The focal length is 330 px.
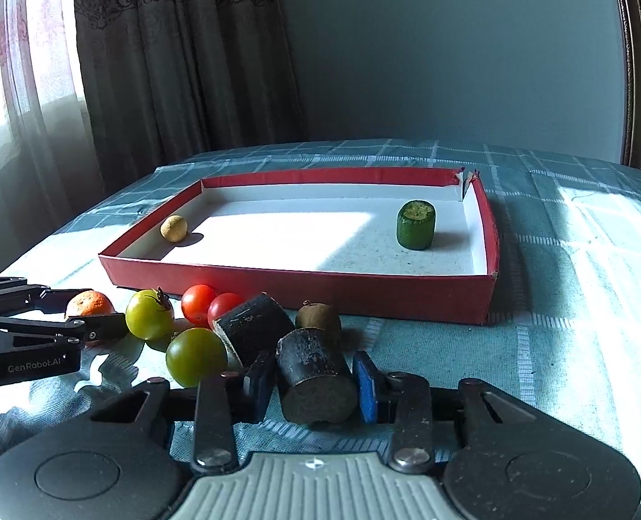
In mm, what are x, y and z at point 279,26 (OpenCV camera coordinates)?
(-162, -972, 1142)

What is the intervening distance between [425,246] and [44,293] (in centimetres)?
30.5

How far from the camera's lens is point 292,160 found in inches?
21.05

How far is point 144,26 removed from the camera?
71.1 centimetres

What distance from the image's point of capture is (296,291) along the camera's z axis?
0.203 m

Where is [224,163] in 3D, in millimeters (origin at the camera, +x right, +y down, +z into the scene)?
(-178, -182, 592)

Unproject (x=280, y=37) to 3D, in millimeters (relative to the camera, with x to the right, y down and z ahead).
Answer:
(-159, -925, 1166)

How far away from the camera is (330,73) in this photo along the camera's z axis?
117.5 centimetres

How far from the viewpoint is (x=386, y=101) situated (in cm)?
111.2

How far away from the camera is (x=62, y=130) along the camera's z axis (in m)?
0.696

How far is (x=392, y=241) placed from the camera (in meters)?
0.276

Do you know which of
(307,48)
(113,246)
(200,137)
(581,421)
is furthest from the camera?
(307,48)

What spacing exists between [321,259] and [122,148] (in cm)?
92.2

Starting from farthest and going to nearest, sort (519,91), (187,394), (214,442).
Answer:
1. (519,91)
2. (187,394)
3. (214,442)

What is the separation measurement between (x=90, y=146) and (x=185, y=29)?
1.597 ft

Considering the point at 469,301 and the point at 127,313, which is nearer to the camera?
the point at 469,301

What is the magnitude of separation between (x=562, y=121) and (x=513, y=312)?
955mm

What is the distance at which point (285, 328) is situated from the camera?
17.0 centimetres

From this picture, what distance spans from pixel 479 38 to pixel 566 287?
3.230 ft

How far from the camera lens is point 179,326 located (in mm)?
217

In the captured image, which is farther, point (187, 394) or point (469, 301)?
point (469, 301)

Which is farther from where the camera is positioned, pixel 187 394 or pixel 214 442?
pixel 187 394

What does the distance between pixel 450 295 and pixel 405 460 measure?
0.134m
